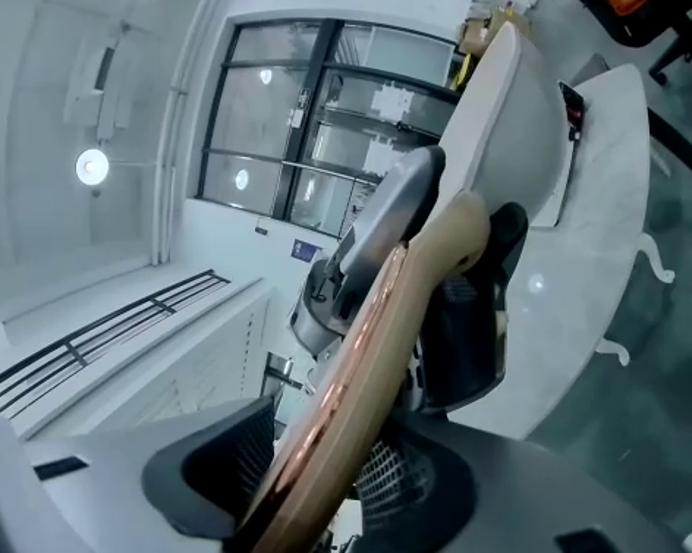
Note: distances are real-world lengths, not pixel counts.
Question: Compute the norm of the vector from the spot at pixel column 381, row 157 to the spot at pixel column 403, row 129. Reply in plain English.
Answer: Estimated: 0.45 m.

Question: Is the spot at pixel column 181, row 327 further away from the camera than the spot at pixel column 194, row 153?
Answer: no

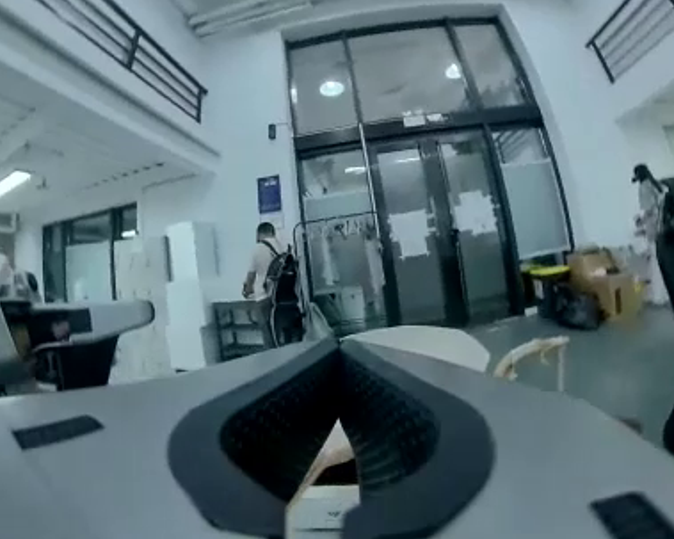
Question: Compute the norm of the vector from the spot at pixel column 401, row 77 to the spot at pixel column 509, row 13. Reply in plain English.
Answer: Estimated: 1.76 m.

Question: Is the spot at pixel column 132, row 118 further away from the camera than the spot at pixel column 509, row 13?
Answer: no

